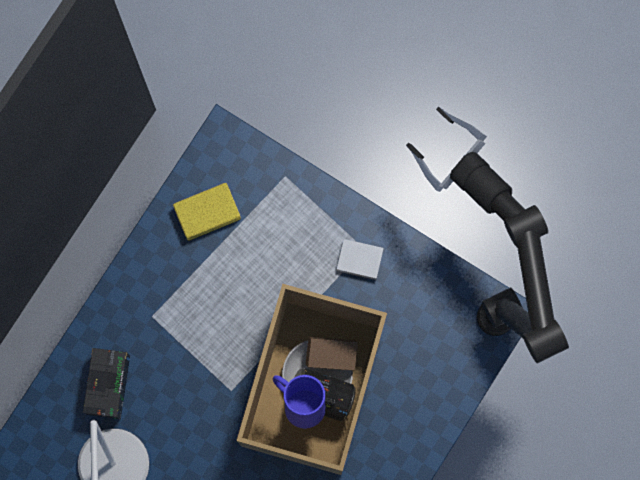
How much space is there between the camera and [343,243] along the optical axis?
152.94 inches

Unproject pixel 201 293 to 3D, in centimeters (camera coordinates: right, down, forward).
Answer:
(-23.1, 10.4, 389.5)

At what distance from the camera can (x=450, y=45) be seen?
15.084 ft

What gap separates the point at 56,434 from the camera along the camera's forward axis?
385.5 centimetres

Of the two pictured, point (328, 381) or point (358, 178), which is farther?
point (358, 178)

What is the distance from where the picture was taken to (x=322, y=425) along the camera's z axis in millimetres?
3853

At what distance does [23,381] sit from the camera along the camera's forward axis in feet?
14.707

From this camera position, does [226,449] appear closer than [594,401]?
Yes

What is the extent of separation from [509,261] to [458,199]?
0.182 m

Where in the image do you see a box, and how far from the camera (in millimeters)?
(331, 353), 3797 millimeters

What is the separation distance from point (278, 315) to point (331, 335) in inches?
8.30

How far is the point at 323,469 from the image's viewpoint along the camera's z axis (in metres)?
3.819

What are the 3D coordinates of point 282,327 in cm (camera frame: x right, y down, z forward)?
(-7.3, 17.0, 388.2)

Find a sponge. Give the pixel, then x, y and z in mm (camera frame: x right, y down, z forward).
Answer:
[207,211], at (-218, -55, 3879)

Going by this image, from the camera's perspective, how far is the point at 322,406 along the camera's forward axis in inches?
143.09

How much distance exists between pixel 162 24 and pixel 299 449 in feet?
4.007

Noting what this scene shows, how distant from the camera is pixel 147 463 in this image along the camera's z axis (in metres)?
3.831

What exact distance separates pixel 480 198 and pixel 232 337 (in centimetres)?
64.0
